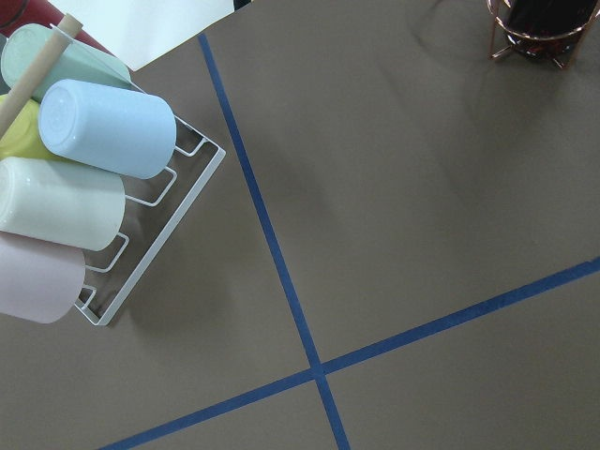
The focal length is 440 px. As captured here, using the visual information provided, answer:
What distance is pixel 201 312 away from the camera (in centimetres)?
42.8

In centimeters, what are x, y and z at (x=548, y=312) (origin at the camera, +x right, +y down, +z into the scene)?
(19.0, 6.5, 33.3)

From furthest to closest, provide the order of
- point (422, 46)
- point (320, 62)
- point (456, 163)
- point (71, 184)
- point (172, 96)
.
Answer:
point (172, 96)
point (320, 62)
point (422, 46)
point (456, 163)
point (71, 184)

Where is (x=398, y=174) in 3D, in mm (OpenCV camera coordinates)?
(89, -48, 394)

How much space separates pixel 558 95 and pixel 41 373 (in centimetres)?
57.9

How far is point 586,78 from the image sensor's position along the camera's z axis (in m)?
0.360

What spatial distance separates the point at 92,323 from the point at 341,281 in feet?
0.910

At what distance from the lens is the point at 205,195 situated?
455 mm

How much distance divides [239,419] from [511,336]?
242mm

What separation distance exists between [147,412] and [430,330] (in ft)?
0.923

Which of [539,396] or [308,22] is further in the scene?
[308,22]

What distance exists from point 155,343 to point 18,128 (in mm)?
230

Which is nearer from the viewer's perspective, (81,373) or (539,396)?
(539,396)

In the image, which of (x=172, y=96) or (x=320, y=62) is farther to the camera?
(x=172, y=96)

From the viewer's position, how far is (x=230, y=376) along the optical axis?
0.405 meters

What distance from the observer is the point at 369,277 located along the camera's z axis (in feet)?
1.255

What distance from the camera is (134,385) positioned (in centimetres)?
43.5

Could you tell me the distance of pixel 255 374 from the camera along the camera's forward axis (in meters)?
0.397

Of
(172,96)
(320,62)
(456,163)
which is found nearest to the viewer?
(456,163)

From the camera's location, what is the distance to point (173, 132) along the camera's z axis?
1.216 ft

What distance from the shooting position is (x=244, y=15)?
1.606 ft

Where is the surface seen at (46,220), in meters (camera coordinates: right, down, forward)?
(-0.197, -0.005, 0.338)

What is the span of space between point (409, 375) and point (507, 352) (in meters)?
0.078
